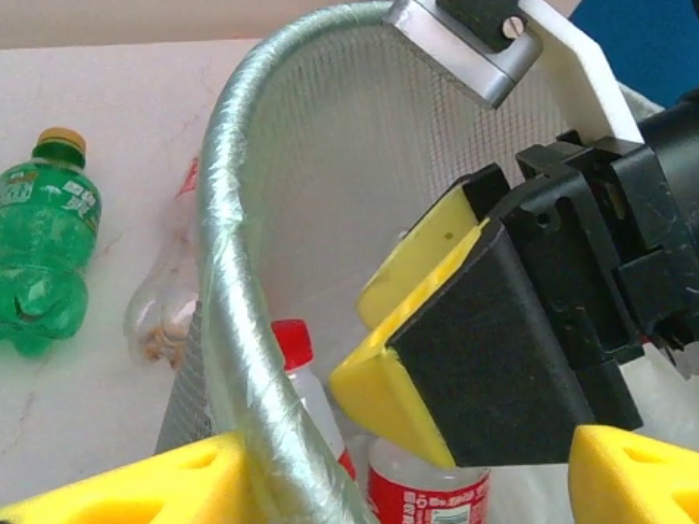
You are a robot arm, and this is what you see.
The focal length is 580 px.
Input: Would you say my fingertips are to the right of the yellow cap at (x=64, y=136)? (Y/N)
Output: Y.
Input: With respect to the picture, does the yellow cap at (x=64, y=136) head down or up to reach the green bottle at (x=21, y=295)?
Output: Down.
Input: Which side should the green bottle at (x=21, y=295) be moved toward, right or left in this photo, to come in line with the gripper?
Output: Right.
